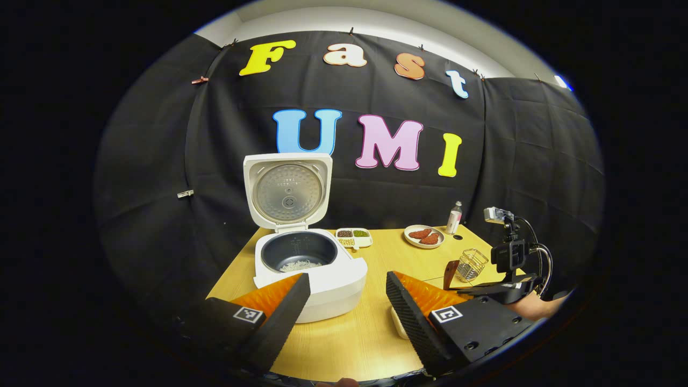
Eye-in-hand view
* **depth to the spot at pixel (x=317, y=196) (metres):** 0.491
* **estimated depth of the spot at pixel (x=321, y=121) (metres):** 0.697
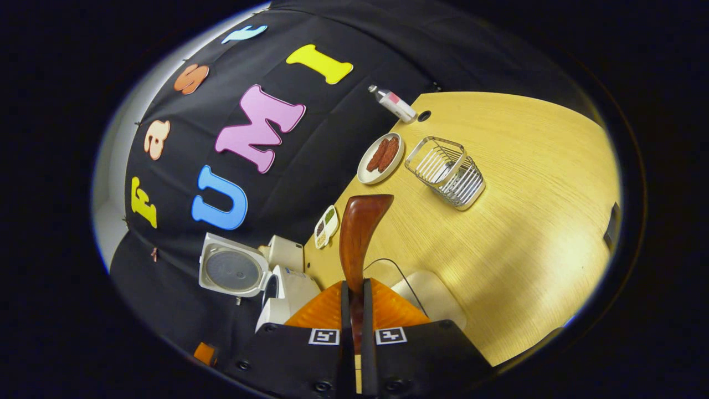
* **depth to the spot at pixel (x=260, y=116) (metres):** 0.589
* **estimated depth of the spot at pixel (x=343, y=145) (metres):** 0.736
